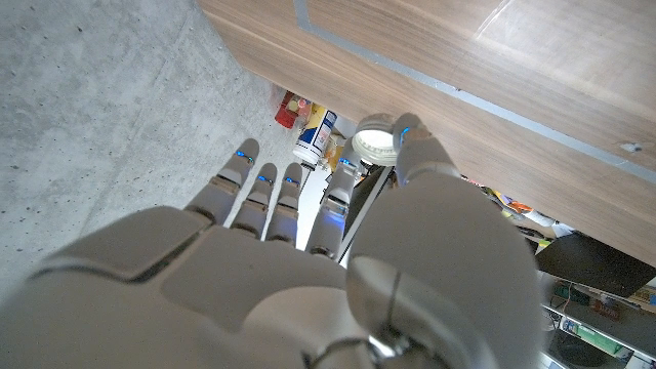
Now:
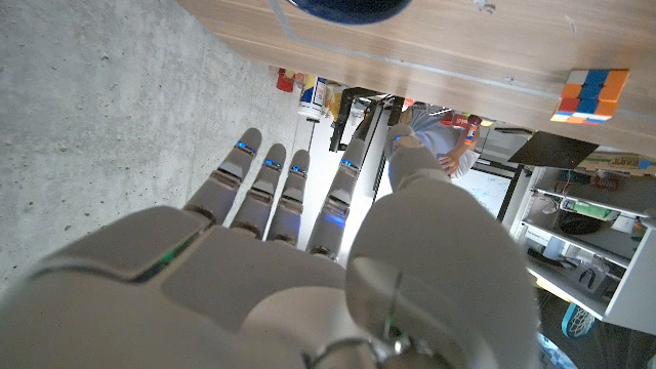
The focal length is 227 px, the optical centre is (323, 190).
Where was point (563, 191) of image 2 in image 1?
[559, 307]
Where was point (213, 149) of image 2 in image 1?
[165, 160]
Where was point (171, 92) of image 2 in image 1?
[103, 51]
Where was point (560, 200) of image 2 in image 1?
[559, 318]
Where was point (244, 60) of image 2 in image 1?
[241, 71]
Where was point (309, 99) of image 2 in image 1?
[308, 140]
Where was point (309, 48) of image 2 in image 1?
[324, 51]
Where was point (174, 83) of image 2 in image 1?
[115, 42]
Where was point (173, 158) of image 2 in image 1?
[77, 149]
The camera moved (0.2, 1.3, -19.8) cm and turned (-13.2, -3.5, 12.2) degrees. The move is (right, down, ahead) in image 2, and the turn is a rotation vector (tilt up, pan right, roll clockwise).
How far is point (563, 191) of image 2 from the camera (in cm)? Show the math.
Match in image 1: (559, 307)
Lens distortion: small, but non-square pixels can throw off triangulation
Estimated depth ≈ 198.3 cm
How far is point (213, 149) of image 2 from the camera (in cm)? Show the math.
Match in image 1: (165, 160)
Lens distortion: small
With the camera's turn undone = (165, 160) rotated by (13.2, 3.5, -12.2) degrees = (171, 141)
Parallax in x = 171 - 213 = -42 px
Pixels from centre = 171 - 323 = -152 px
Depth = (focal length · move right - pixels from centre · move ahead) / parallax = (227 · 0.2 - (-152) · (-19.8)) / (-42) = (45.4 - 3009.6) / (-42) = -2964.2 / (-42) = 70.6 cm
